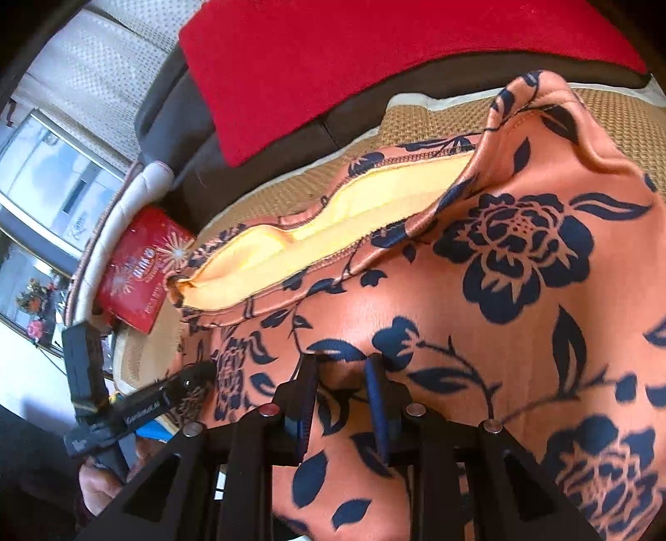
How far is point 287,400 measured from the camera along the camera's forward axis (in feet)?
0.290

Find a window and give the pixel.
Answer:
[54,187]

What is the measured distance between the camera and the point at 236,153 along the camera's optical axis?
447mm

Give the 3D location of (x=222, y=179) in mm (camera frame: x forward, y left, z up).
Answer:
(505, 262, 256)

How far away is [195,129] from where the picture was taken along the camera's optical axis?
47.9 cm

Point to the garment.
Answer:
(479, 300)

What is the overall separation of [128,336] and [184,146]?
621 millimetres

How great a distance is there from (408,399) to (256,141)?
50.4 centimetres

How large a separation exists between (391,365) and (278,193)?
13.43 inches

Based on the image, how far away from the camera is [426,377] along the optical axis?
0.101m

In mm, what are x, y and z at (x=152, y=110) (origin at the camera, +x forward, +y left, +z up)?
(501, 590, 578)

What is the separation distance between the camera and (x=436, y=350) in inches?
4.15

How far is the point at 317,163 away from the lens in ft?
1.272

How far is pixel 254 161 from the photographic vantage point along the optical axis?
1.491ft

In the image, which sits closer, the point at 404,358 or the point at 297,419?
the point at 297,419

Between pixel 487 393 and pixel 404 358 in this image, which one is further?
pixel 404 358

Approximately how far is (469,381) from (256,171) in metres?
0.524

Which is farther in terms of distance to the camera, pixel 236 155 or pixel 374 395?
pixel 236 155

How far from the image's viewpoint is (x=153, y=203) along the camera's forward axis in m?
0.535
